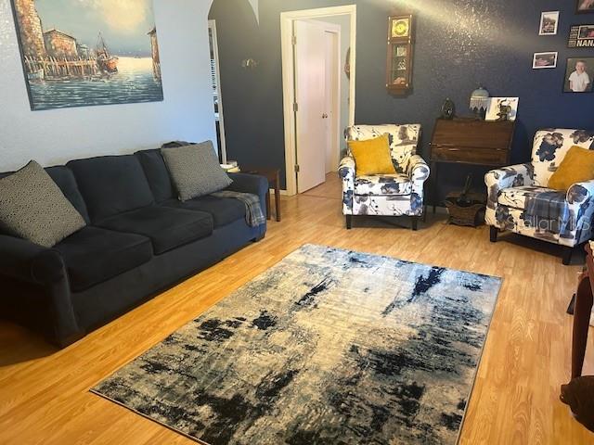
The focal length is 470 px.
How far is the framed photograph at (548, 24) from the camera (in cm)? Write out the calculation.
Endpoints: (548, 11), (548, 35)
Actual span ≈ 21.0 cm
Apparent span = 35 - 11 = 24 px
Depth = focal length * actual span / apparent span = 470 * 21.0 / 24 = 411.2 cm
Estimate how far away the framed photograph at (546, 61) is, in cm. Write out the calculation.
Endpoints: (532, 61), (557, 59)
Actual span ≈ 22.1 cm
Apparent span = sqrt((557 - 532)^2 + (61 - 59)^2) = 25 px
Depth = focal length * actual span / apparent span = 470 * 22.1 / 25 = 415.5 cm
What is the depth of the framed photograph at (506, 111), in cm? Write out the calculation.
Endpoints: (486, 108), (517, 108)
Actual span ≈ 28.7 cm
Apparent span = 517 - 486 = 31 px
Depth = focal length * actual span / apparent span = 470 * 28.7 / 31 = 435.1 cm
